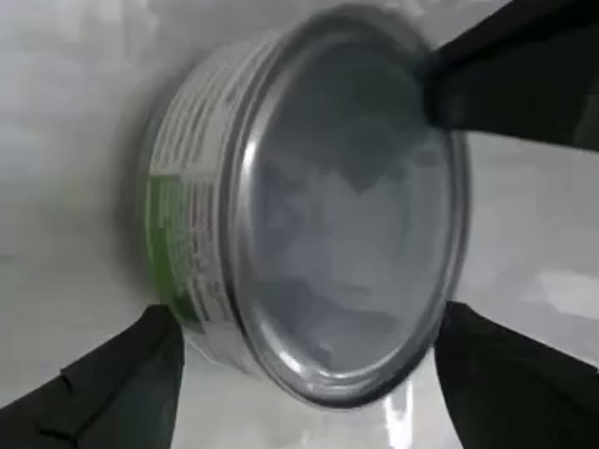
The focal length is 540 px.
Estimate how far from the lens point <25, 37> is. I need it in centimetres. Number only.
9.8
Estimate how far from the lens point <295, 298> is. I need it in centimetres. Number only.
11.1
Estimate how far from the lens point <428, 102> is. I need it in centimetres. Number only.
13.7
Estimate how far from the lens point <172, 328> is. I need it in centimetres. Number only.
9.3
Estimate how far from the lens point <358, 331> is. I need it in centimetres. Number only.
12.5
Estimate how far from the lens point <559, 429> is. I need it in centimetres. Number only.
7.0
